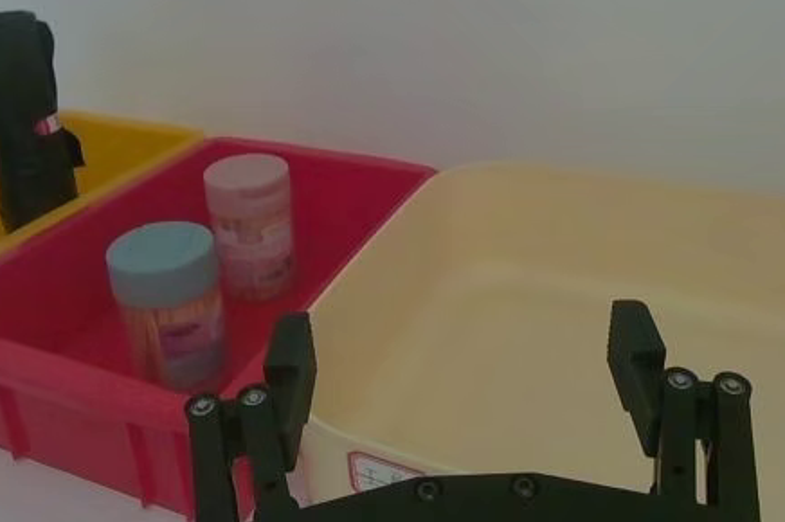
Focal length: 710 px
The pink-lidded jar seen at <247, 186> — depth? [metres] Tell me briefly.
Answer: 0.400m or so.
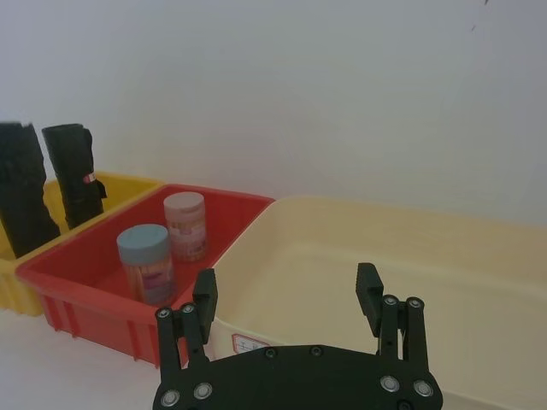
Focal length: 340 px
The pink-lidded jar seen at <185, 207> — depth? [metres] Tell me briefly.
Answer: 0.399m or so.
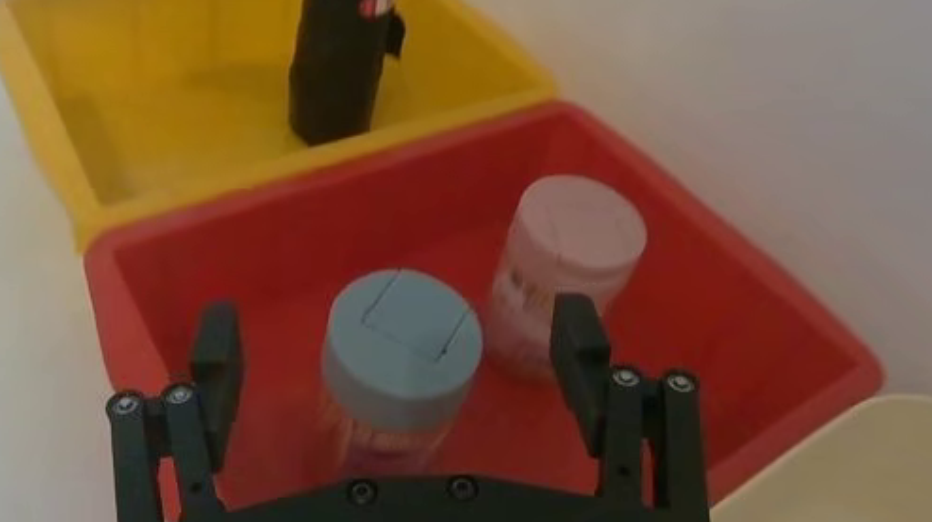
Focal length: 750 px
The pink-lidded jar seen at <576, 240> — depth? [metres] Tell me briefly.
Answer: 0.273m or so.
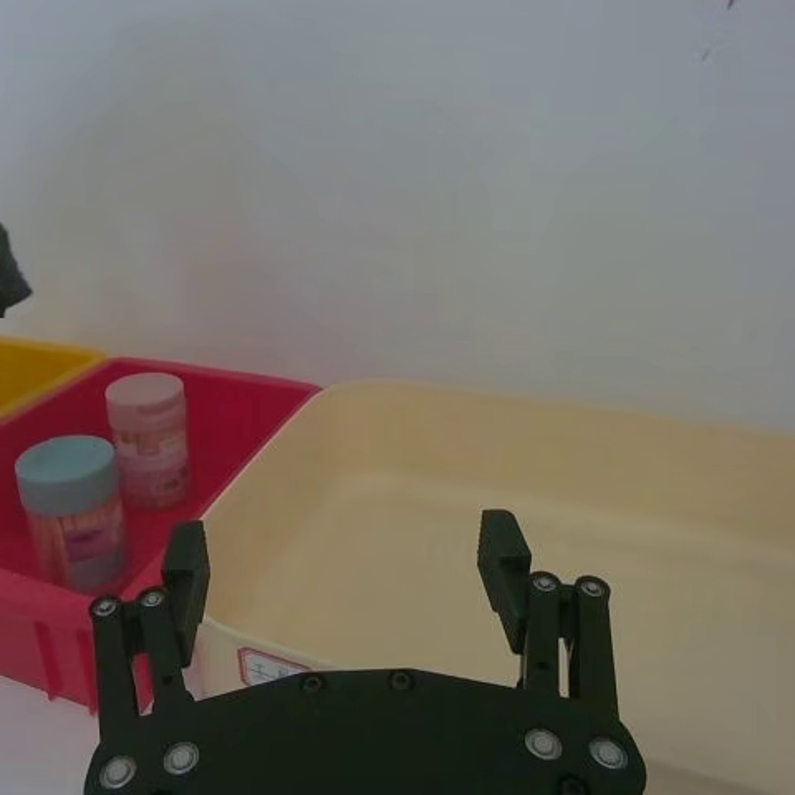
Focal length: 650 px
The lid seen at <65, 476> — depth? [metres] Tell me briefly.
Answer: 0.319m or so.
